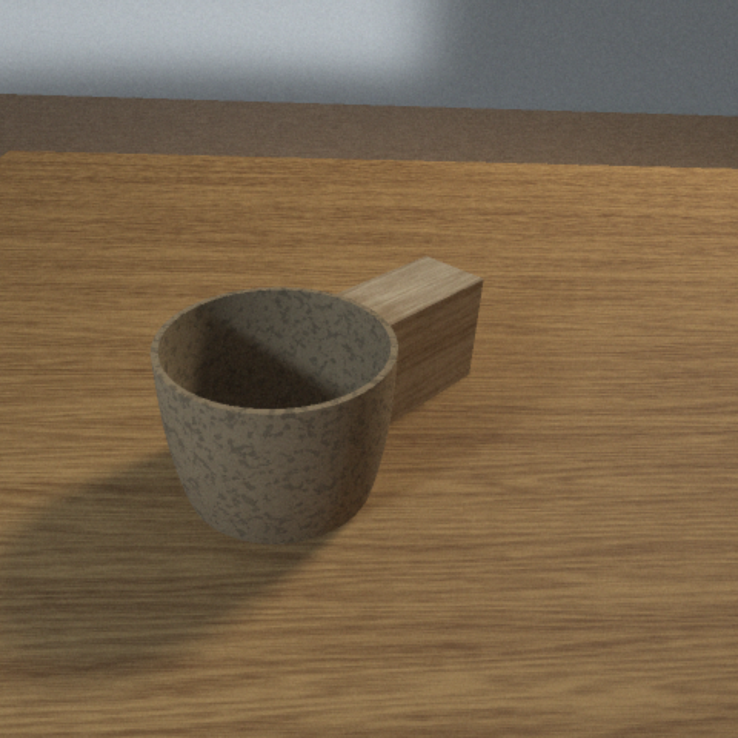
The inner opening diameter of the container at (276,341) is 12 cm.
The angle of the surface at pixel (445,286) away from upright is 89 degrees.
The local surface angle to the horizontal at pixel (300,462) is 88 degrees.
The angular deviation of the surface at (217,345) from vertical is 2 degrees.
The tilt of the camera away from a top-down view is 57 degrees.
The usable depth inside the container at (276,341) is 9 cm.
